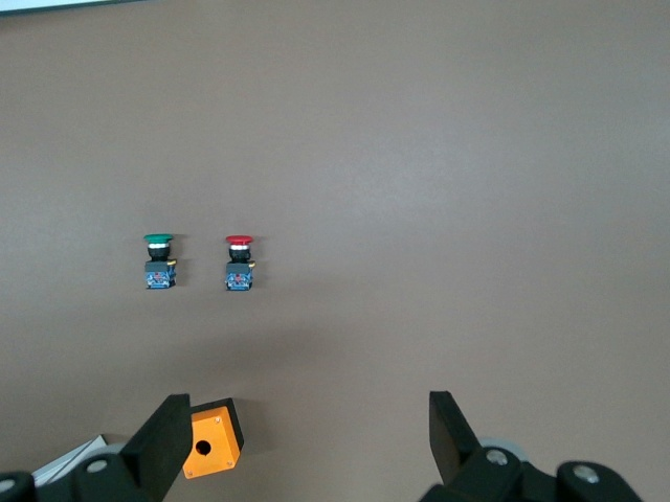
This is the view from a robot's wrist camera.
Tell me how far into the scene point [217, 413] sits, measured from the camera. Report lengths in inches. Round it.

About 22 in

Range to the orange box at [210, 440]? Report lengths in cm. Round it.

About 56 cm

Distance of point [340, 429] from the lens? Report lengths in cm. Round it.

About 62 cm

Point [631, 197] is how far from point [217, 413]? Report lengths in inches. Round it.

About 27 in

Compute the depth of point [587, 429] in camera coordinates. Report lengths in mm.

About 620 mm

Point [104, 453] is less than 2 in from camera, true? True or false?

False

